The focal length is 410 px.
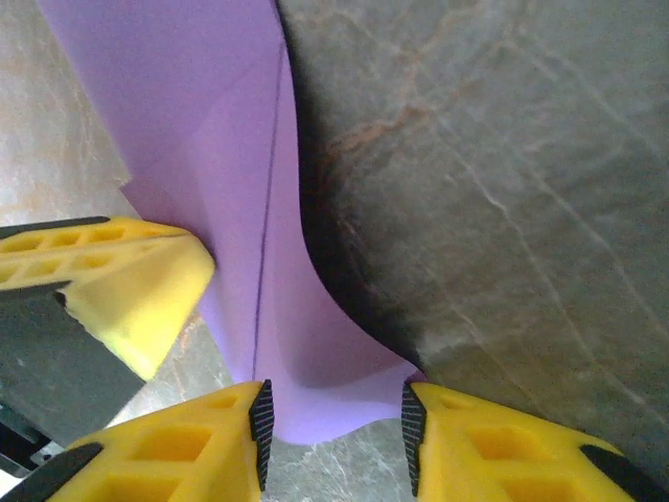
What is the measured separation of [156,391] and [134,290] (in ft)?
0.567

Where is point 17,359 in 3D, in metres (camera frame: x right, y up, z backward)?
(-0.079, -0.027, -0.100)

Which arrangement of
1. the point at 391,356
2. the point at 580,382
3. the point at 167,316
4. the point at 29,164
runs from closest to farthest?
the point at 580,382 < the point at 391,356 < the point at 167,316 < the point at 29,164

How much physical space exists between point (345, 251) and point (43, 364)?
0.270 feet

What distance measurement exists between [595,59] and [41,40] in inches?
7.64

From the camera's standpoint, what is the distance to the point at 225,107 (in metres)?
0.097

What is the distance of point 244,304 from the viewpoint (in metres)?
0.126

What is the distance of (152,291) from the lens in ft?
0.365

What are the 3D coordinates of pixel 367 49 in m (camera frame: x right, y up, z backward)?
(0.005, 0.033, -0.067)

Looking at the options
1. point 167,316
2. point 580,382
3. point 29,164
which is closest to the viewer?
point 580,382

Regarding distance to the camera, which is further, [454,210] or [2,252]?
[2,252]

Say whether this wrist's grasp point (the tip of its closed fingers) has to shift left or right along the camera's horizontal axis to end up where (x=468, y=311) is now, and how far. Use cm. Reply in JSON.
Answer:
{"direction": "right", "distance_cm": 2.3}

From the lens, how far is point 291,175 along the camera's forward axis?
0.088m

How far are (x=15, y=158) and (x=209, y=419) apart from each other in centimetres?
28.7

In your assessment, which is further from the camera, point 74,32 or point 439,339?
point 74,32

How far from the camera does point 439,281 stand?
0.075 m

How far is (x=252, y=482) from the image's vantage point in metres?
0.075

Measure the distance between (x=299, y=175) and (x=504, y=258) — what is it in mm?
46

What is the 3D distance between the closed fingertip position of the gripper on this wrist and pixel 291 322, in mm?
26

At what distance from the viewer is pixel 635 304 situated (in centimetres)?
5.5

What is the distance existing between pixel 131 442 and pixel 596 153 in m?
0.080

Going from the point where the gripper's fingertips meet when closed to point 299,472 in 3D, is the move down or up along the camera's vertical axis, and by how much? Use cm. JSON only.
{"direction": "down", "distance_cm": 4.9}

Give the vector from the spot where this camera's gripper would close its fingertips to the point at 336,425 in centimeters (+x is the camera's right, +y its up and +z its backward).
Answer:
(-0.1, -1.5, -2.2)

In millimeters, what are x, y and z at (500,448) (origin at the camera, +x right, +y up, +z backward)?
(29, -36, -72)

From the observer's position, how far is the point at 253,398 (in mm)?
80

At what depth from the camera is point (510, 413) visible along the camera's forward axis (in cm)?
7.4

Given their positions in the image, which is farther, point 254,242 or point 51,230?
point 51,230
